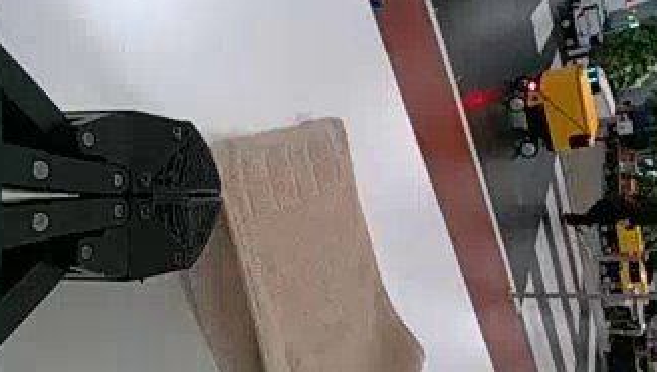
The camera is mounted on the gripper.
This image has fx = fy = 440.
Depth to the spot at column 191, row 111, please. 33.2 centimeters.
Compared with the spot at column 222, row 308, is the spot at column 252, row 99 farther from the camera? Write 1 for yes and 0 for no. 1
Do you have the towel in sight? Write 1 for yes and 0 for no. 1
